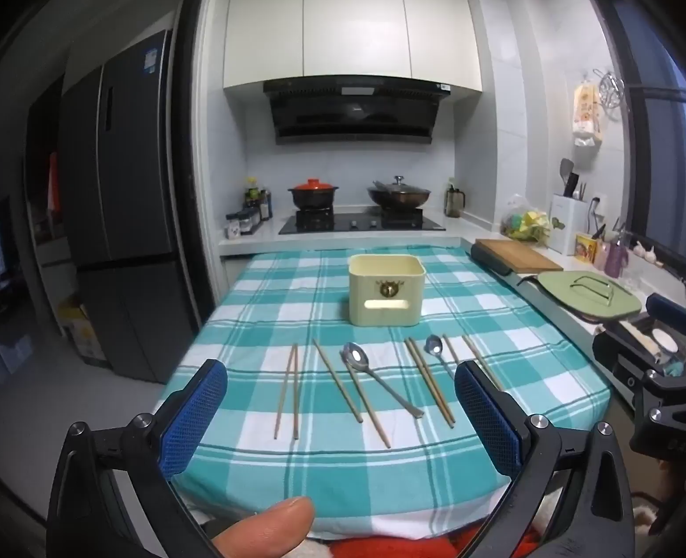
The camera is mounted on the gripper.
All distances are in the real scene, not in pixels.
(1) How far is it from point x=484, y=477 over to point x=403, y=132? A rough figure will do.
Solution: ~1537 millimetres
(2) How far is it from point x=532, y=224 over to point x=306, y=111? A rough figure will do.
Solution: ~1197 millimetres
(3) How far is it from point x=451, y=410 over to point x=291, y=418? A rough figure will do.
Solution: ~246 millimetres
